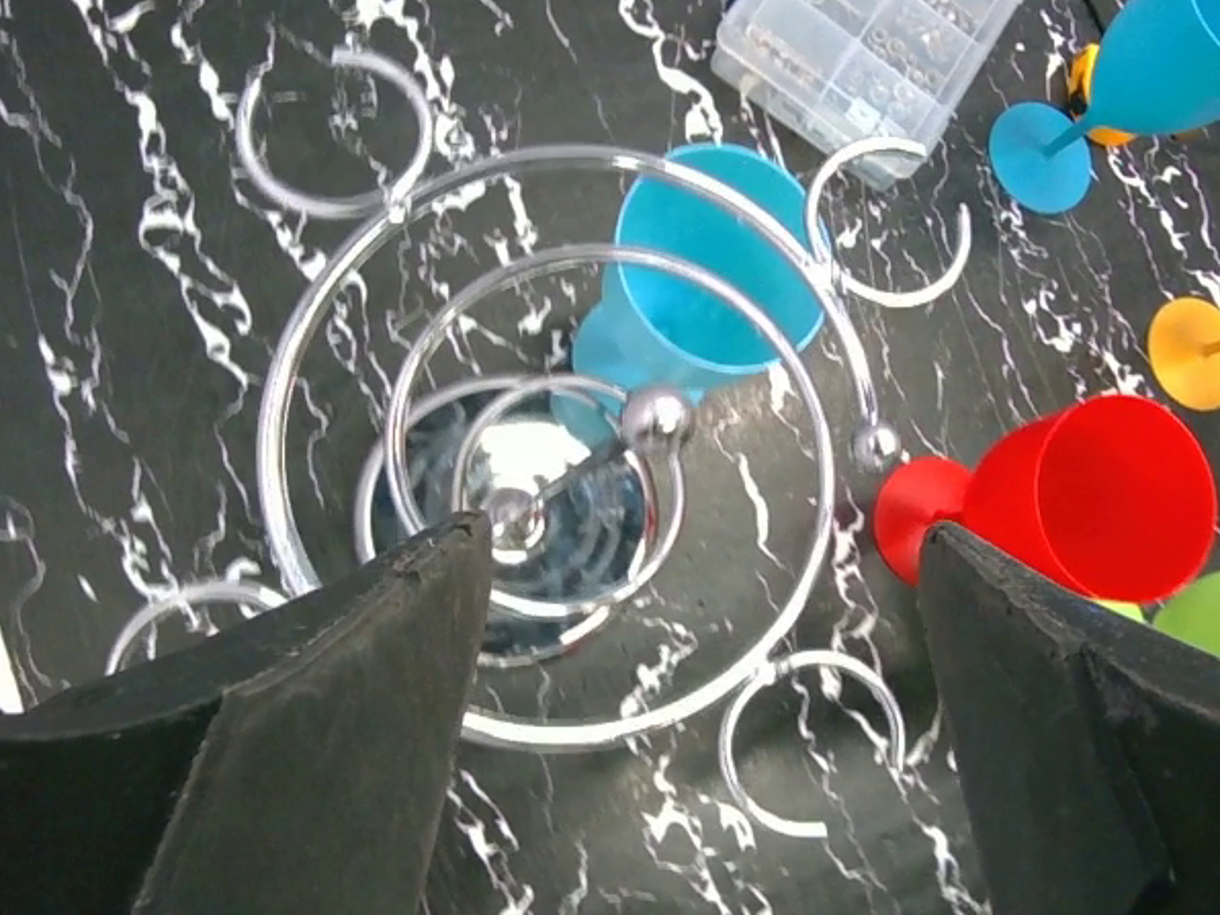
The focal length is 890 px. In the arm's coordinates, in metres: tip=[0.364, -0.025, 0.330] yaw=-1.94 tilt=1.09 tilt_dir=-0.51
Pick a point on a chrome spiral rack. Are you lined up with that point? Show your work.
Chrome spiral rack: at (582, 527)
Where the gripper would land if it went straight down: (538, 580)
Gap right in the picture ≈ 0.021 m
Gap up in the picture ≈ 0.028 m
Picture right, in the arm's axes = (cos(yaw), sin(yaw)) = (cos(-1.94), sin(-1.94)) = (-0.361, -0.933)
Picture up, in the arm's axes = (-sin(yaw), cos(yaw)) = (0.933, -0.361)
Move = gap right × picture right + gap up × picture up = 0.021 × (-0.361, -0.933) + 0.028 × (0.933, -0.361) = (0.019, -0.030) m
Goal = tip + move = (0.364, -0.025) + (0.019, -0.030) = (0.383, -0.055) m
Distance to move = √(0.019² + (-0.030)²) = 0.036 m
Lined up (within 0.02 m)? 0.036 ≥ 0.02, so no
